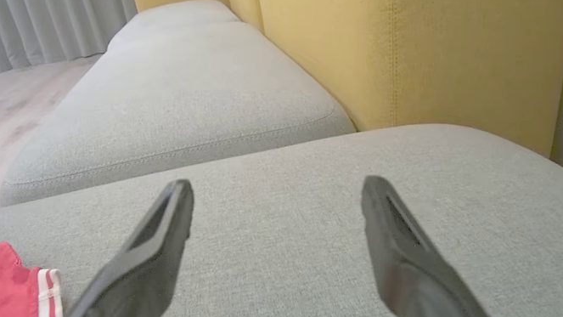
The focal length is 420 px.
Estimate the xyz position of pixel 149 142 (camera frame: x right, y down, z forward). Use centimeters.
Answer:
(-19.7, -2.4, 61.8)

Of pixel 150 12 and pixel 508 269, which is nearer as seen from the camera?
pixel 508 269

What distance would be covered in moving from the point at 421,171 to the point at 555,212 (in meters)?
0.107

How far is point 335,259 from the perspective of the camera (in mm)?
284

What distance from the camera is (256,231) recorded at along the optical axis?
32.1cm

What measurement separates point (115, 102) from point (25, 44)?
3.203 metres

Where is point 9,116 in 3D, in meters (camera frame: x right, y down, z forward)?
(-1.404, -0.215, 2.116)

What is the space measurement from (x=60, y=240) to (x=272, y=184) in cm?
18.5

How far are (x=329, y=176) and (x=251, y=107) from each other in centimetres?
30.6

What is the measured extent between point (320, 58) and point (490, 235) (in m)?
0.630

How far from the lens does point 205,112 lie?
0.662 meters

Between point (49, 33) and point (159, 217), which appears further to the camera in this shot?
point (49, 33)

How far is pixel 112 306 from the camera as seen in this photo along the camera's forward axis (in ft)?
0.239

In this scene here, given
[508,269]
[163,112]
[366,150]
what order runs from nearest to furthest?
[508,269]
[366,150]
[163,112]

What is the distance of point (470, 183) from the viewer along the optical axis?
0.353 metres

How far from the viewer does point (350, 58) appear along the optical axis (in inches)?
27.57

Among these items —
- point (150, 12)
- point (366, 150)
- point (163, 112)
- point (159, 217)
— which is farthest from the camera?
point (150, 12)

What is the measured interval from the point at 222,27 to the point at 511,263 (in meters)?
1.303

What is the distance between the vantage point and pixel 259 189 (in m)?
0.381

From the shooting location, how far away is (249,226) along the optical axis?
0.326 m

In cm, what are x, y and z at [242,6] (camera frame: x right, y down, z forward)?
(-17.9, -69.6, 191.4)

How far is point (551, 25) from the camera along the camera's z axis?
1.905ft
